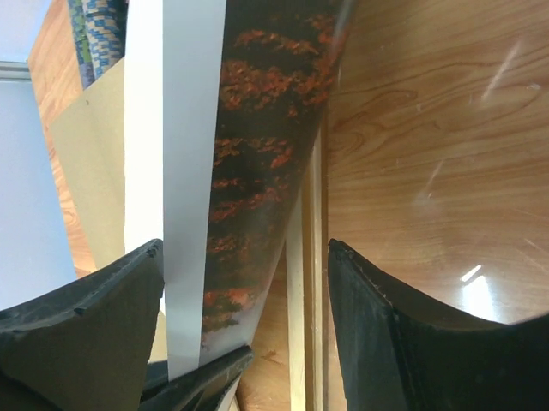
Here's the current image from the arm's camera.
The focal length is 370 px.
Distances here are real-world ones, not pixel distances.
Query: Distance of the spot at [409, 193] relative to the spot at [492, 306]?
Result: 6.7 cm.
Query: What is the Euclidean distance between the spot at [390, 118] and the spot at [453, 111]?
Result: 3.2 cm.
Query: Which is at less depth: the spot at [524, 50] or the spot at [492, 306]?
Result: The spot at [524, 50].
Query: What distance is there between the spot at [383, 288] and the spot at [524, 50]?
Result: 12.8 cm.
